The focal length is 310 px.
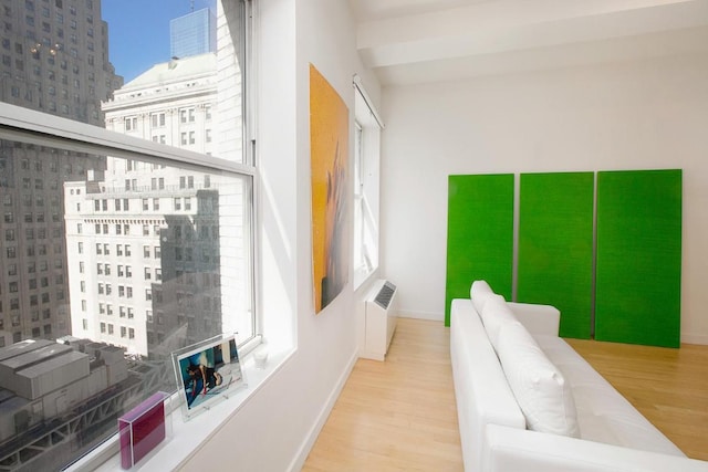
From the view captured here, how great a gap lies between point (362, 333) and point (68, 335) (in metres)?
2.40

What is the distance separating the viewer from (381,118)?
12.9 ft

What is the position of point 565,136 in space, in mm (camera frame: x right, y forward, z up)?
(2489, 3592, 1170)

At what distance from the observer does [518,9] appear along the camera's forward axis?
8.20 feet

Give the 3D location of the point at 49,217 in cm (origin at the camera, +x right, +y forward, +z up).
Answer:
(-81, 81, 5)

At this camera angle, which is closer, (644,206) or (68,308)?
(68,308)

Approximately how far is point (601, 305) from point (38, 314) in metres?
4.49

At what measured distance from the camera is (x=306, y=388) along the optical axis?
1817mm

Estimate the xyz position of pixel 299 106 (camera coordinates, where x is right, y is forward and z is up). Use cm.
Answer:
(-29, 162, 69)

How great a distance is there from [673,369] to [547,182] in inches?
82.8

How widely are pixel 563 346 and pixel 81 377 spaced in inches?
111

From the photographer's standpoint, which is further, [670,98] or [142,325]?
[670,98]

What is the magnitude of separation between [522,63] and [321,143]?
294 cm

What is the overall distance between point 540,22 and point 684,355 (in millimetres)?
3516

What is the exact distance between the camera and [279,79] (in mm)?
1593

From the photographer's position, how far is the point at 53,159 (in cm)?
80

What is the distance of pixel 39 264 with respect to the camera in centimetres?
79

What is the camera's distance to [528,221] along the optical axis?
3.60 m

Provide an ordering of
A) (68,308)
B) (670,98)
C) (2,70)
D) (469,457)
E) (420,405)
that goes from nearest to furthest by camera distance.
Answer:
(2,70) → (68,308) → (469,457) → (420,405) → (670,98)

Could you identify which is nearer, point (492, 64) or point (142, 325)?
point (142, 325)

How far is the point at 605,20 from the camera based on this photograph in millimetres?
2447

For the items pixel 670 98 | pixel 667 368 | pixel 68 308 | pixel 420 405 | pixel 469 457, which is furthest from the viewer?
pixel 670 98

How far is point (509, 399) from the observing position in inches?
49.6
